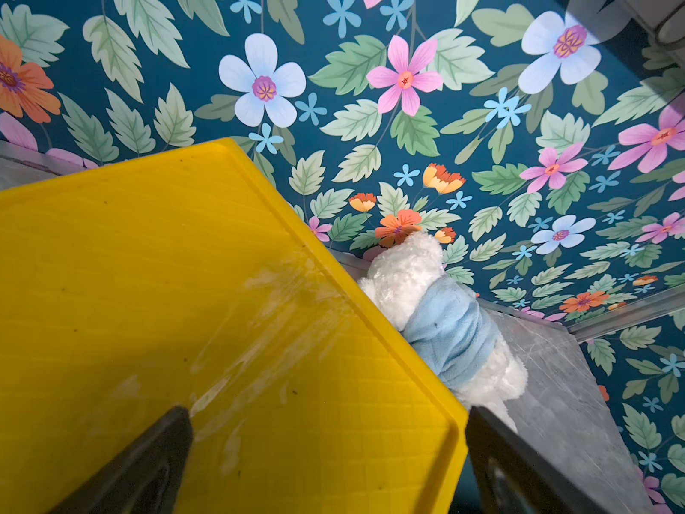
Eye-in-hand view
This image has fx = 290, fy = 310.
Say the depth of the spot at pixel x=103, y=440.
The depth is 0.079 m.
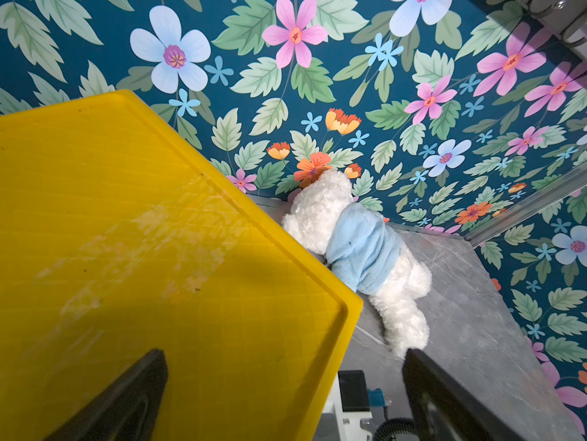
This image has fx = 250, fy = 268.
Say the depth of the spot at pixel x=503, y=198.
The depth is 0.634 m.
